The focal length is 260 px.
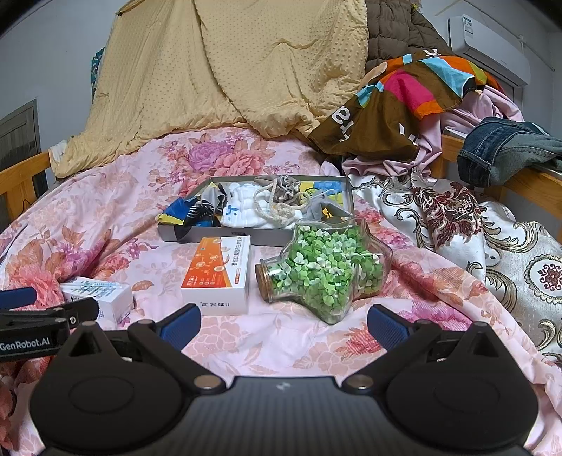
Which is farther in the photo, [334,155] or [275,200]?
[334,155]

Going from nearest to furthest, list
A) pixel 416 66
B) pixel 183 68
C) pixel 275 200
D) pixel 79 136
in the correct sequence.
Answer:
pixel 275 200, pixel 416 66, pixel 79 136, pixel 183 68

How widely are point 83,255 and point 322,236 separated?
1.166 feet

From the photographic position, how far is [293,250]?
333mm

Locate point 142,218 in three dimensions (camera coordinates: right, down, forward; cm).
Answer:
(-28.3, -5.1, 46.3)

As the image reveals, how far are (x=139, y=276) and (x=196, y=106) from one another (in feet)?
2.125

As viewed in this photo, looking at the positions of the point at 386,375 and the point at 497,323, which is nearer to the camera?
the point at 386,375

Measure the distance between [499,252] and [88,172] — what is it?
934 millimetres

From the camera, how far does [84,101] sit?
92.3 centimetres

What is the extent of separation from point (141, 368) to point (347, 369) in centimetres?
20.9

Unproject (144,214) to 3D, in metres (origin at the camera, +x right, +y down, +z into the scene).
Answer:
(-0.291, -0.063, 0.488)

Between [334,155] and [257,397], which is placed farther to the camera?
[334,155]

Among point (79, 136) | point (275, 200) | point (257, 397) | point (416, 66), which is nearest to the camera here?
point (257, 397)

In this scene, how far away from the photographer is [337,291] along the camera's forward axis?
282mm

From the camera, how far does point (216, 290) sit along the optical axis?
11.02 inches

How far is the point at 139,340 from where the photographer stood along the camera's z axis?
0.071m

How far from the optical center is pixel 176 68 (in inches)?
29.94

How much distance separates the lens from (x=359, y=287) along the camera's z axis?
30.5 cm

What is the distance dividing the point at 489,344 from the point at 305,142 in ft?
2.579

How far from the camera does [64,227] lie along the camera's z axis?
0.352 meters

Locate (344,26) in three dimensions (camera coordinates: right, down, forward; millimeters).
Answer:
(195, -716, 614)

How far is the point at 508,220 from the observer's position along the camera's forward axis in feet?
0.873

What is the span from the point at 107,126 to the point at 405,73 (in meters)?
1.048
